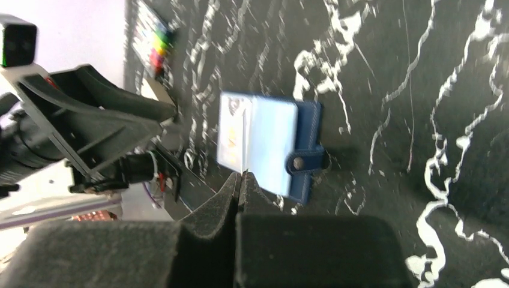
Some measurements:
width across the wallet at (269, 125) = 9.9 cm
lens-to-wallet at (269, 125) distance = 27.0 cm
